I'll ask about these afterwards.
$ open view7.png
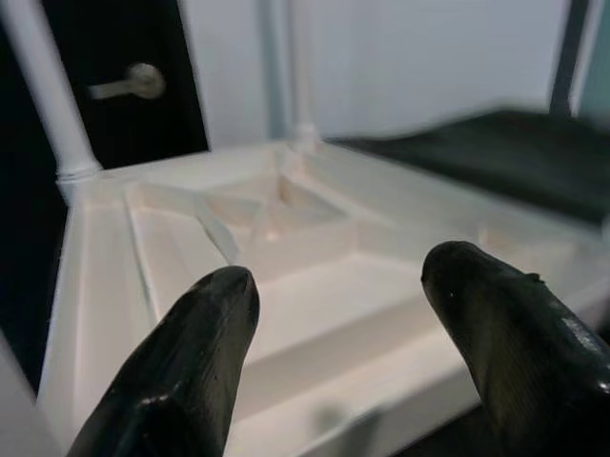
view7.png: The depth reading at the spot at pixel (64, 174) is 46.6 cm.
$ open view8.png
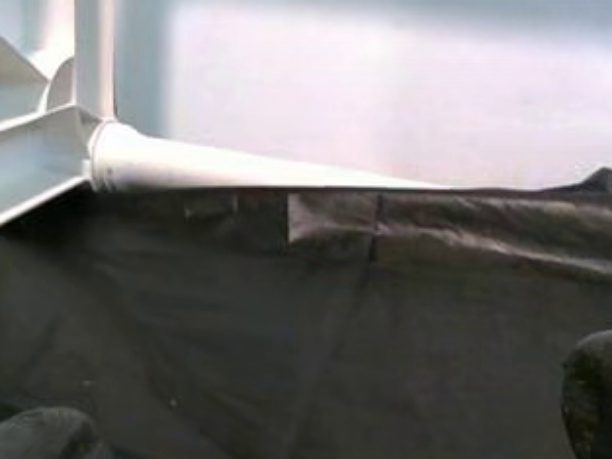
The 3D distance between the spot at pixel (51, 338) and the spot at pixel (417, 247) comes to 20.8 cm.
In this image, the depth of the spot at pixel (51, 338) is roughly 31.7 cm.
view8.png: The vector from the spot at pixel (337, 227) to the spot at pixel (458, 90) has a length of 23.1 cm.
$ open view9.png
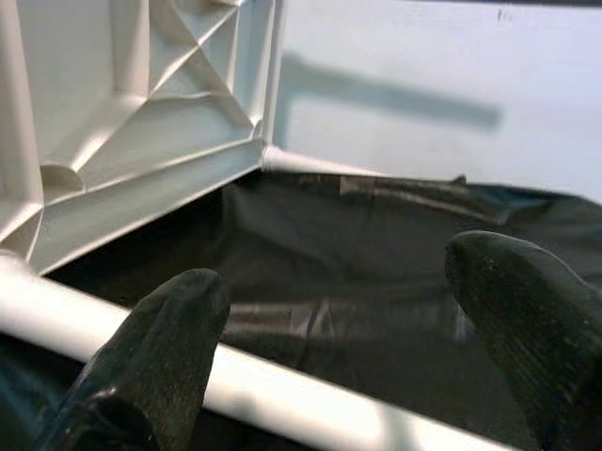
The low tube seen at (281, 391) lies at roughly 17.1 cm from the camera.
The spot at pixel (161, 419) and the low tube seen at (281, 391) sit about 11.7 cm from each other.
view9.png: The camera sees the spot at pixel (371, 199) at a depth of 55.9 cm.
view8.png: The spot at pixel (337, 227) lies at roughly 45.8 cm from the camera.
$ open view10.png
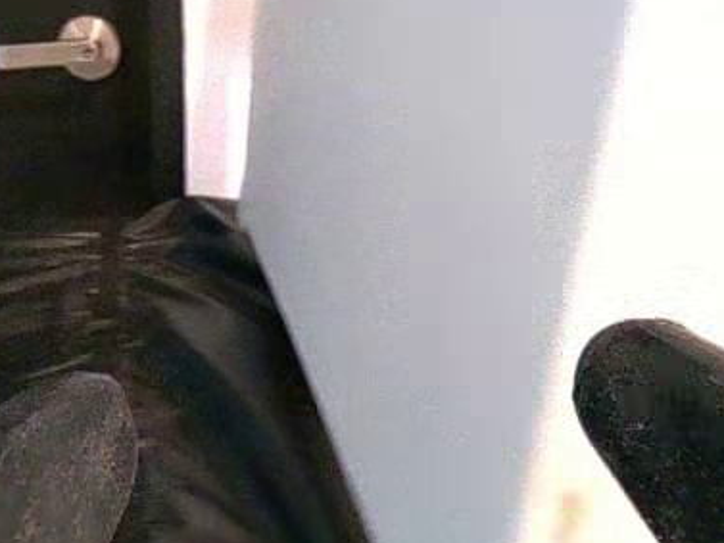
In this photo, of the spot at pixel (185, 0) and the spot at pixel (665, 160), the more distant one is the spot at pixel (185, 0).
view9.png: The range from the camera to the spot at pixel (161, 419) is 6.3 cm.
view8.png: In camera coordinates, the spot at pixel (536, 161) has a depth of 63.5 cm.
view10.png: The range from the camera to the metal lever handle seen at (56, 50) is 77.5 cm.
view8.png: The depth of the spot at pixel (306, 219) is 46.5 cm.
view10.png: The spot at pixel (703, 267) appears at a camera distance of 15.1 cm.
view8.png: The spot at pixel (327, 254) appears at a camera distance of 45.2 cm.
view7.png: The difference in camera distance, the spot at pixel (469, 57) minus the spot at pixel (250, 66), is 12.4 cm.
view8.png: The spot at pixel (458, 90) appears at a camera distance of 63.7 cm.
